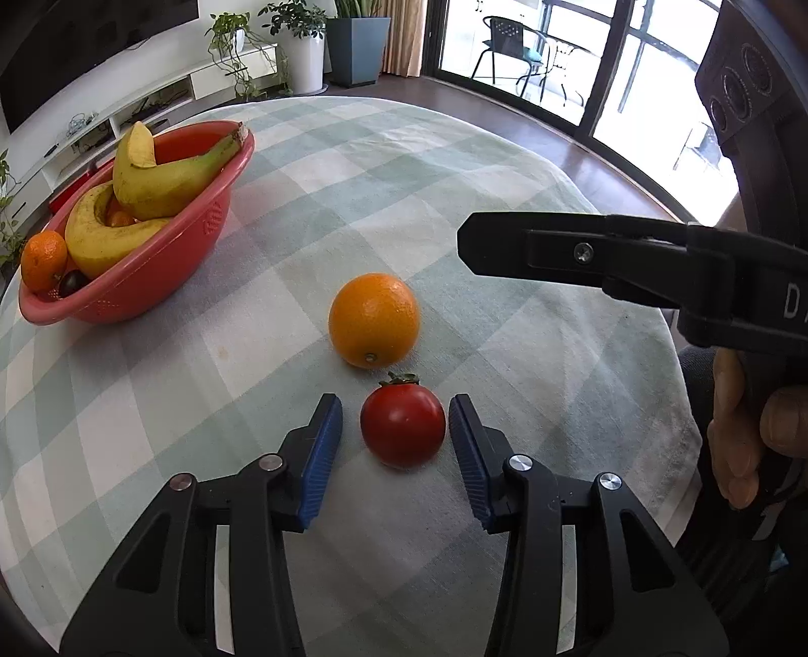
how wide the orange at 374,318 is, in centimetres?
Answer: I'd estimate 3.6 centimetres.
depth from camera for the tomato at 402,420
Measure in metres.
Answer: Somewhere near 0.104 metres.
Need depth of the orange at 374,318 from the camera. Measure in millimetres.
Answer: Maybe 116 millimetres.
